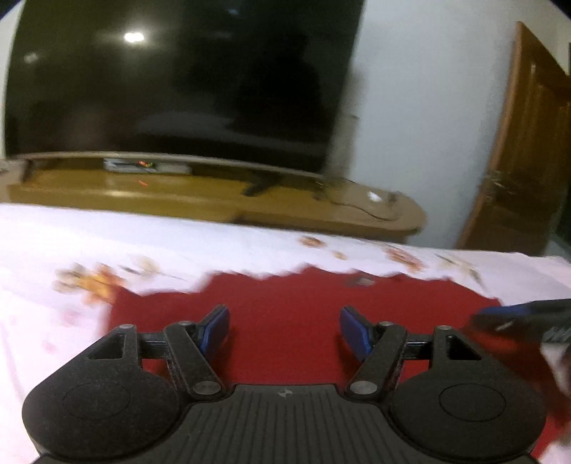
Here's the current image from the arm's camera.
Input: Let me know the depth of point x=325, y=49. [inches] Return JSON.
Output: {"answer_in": 23.3}
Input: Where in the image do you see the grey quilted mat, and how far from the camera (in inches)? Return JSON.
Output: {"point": null, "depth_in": null}
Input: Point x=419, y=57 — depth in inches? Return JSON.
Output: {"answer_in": 32.4}
